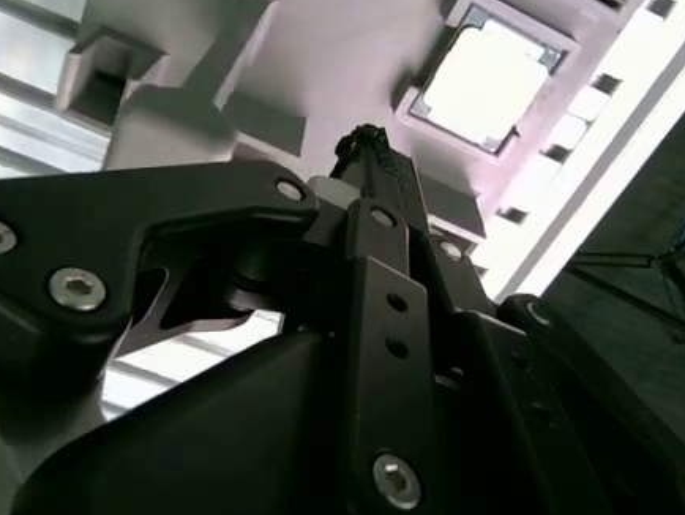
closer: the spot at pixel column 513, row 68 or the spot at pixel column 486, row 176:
the spot at pixel column 513, row 68
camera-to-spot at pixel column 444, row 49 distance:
27 cm
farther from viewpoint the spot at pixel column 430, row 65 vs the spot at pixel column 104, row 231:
the spot at pixel column 430, row 65
